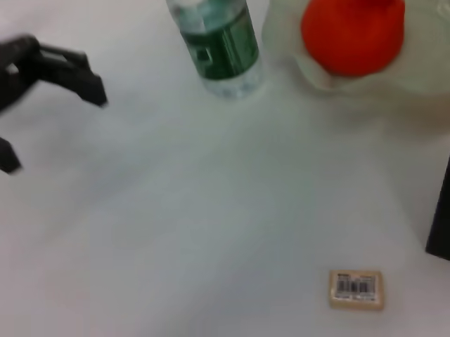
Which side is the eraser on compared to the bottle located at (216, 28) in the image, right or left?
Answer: Right.
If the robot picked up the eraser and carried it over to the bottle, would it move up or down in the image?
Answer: Up.
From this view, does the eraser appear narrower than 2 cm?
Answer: No.
